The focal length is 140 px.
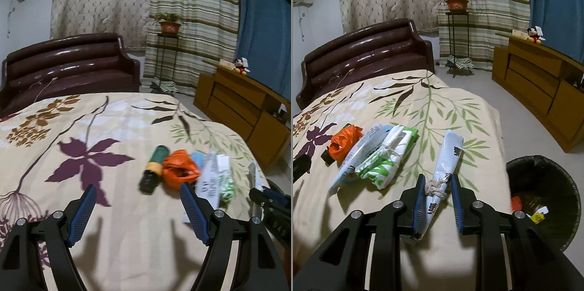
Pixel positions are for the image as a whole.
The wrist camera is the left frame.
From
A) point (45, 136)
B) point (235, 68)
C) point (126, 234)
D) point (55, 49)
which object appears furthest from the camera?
point (55, 49)

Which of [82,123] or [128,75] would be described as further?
[128,75]

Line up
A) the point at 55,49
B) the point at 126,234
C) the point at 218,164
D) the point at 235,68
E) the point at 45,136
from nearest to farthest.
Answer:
1. the point at 126,234
2. the point at 218,164
3. the point at 45,136
4. the point at 235,68
5. the point at 55,49

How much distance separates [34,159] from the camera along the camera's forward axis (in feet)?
0.581

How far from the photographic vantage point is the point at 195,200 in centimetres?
8.7

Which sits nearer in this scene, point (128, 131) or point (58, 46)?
point (128, 131)

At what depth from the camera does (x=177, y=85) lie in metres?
2.034

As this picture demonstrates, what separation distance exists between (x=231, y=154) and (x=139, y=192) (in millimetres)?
191

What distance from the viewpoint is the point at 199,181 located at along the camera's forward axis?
0.515ft

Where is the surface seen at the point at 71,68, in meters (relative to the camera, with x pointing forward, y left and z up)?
(1.494, 0.978, 1.055)

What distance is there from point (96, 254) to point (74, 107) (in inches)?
14.45

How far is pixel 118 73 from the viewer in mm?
1689

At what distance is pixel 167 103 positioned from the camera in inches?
15.94

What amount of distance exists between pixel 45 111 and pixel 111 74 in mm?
1574

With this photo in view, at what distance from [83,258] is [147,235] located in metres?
0.071

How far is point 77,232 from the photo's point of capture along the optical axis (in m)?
0.062

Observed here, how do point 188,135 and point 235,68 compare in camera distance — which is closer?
point 188,135

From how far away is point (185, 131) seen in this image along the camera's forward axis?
0.273 m

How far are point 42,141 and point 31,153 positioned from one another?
0.036m

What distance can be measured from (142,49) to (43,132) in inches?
90.97

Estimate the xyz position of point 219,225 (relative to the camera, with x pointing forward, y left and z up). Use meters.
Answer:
(0.061, -0.042, -0.044)

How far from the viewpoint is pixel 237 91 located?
1088 millimetres

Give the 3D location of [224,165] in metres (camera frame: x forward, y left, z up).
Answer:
(0.176, -0.113, -0.027)
